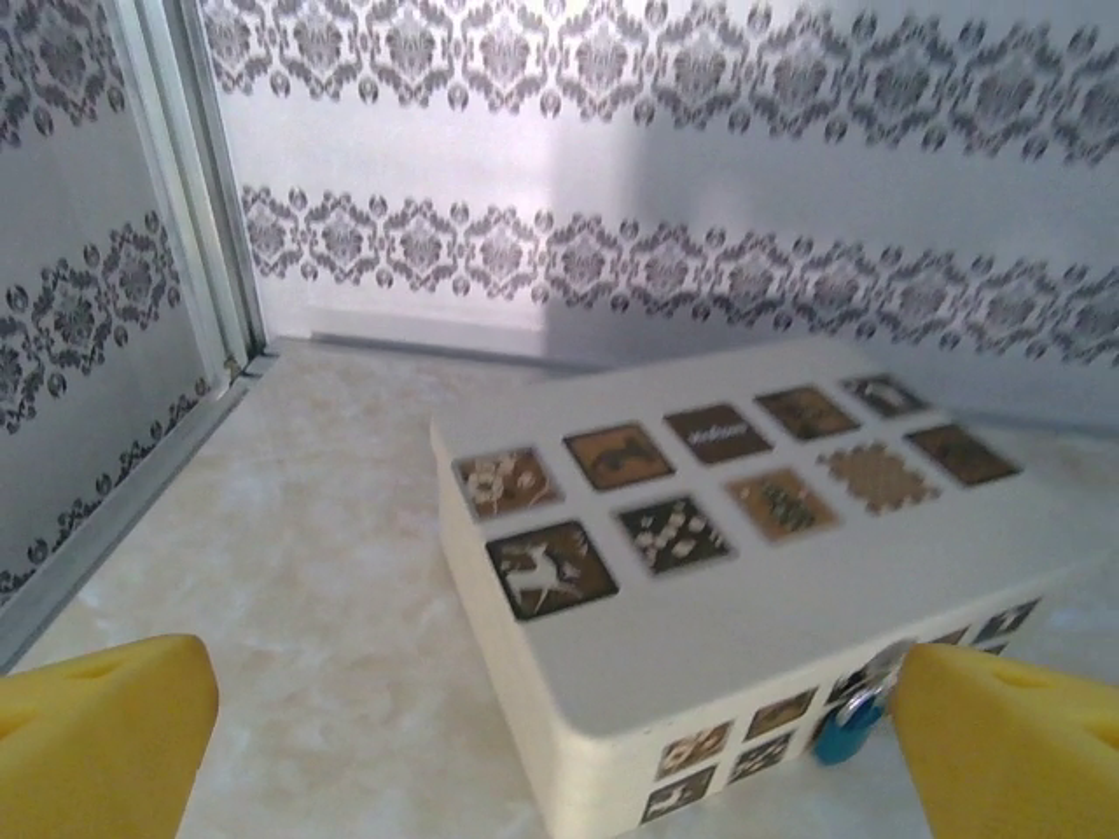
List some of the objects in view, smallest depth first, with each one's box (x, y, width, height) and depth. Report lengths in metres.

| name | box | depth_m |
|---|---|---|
| white decorated box | [432, 339, 675, 500] | 0.249 |
| blue padlock | [813, 683, 75, 83] | 0.263 |

